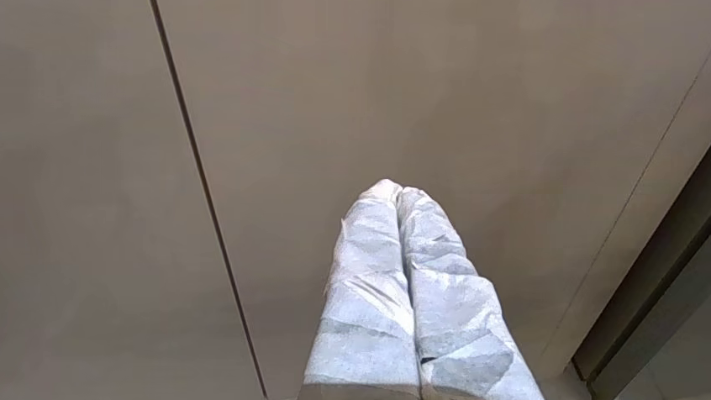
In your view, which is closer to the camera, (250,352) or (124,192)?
(124,192)

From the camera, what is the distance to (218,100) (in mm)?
443

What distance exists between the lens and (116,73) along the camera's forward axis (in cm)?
40.8

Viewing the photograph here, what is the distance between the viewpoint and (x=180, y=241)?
0.56 metres

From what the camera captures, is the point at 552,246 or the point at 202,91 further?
the point at 552,246

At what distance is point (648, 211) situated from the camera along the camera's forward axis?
67.6cm

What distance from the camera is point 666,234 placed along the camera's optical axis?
737mm

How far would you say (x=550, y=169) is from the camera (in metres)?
0.58

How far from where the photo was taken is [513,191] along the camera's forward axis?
0.60 meters

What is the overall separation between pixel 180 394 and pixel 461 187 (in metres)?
0.53

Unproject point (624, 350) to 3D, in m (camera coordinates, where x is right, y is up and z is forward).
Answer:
(0.428, -0.239, 0.860)

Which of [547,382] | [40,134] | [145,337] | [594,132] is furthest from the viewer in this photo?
[547,382]

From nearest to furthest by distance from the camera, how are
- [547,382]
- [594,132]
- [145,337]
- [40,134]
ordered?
[40,134] < [594,132] < [145,337] < [547,382]

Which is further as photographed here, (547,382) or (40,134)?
(547,382)

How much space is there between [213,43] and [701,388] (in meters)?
1.02

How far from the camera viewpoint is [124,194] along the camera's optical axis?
49.5cm

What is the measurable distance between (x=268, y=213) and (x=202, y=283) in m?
0.14

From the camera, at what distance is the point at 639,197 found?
651 mm

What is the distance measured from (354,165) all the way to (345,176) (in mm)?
15

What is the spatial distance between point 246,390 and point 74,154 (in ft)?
1.67

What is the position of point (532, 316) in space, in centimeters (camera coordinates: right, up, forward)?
(26.5, -17.4, 81.5)

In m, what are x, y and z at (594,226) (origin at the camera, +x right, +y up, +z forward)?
(0.294, -0.032, 0.675)

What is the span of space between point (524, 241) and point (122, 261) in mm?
462
